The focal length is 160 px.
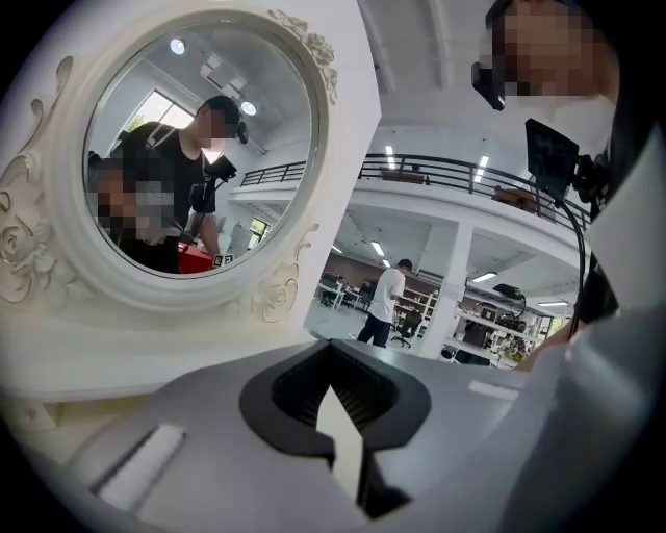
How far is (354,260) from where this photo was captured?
5.560m

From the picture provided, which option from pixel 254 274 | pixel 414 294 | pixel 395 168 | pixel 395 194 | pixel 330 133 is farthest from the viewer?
pixel 414 294

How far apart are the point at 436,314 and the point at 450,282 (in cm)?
46.7

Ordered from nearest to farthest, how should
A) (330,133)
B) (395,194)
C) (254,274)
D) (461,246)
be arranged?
1. (254,274)
2. (330,133)
3. (461,246)
4. (395,194)

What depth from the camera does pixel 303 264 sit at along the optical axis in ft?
1.540

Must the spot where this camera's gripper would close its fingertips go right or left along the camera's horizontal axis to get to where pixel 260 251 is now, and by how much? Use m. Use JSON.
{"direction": "left", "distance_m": 0.164}

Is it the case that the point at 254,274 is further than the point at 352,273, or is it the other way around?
the point at 352,273

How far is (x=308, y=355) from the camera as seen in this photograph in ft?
0.270

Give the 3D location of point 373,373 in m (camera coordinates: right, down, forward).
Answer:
(0.021, 0.053, 0.066)

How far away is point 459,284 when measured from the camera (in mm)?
1714

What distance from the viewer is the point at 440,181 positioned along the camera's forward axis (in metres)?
2.335

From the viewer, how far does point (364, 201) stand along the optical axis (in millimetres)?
2621

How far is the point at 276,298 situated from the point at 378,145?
16.590 feet

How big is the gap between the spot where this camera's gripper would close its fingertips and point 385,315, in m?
1.880

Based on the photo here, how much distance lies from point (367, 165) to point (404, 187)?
3.974 ft

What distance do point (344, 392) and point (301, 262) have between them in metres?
0.388

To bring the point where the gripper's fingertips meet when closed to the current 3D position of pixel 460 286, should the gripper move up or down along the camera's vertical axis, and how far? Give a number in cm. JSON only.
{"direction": "down", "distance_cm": 24.8}

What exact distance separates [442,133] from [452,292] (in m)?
3.802

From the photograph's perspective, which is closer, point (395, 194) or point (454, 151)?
point (395, 194)

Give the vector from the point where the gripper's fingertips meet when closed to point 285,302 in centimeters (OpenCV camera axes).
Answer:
(-13.1, 5.7, 32.3)

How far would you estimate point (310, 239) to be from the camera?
453 mm

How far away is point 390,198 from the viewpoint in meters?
2.399

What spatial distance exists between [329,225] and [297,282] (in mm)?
242

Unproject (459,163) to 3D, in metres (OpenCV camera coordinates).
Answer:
(2.409, -1.849, 2.122)

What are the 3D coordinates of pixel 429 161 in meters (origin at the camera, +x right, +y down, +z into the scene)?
(1.977, -2.016, 2.480)

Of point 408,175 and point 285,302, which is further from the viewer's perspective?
point 408,175

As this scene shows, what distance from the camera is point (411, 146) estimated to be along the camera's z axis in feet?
11.198
